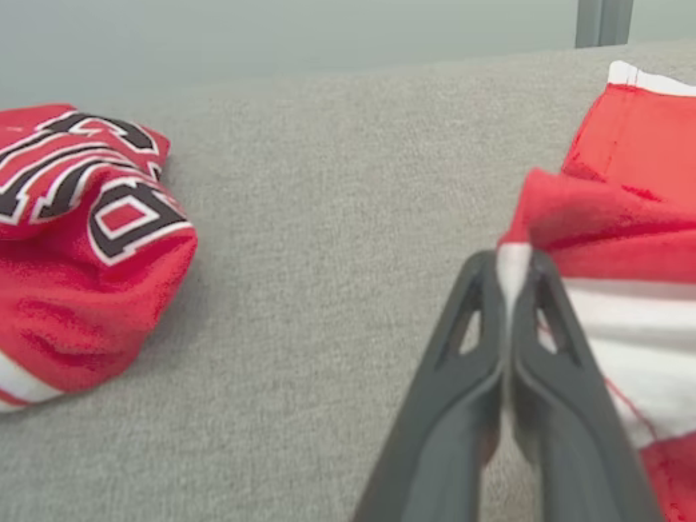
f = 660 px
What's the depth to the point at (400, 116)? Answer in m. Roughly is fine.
0.36

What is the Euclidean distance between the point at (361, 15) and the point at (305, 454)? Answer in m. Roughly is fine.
0.59

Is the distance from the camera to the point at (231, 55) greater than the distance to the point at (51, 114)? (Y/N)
Y

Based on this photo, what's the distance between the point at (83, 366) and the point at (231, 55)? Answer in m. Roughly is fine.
0.56

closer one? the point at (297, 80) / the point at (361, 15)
point at (297, 80)

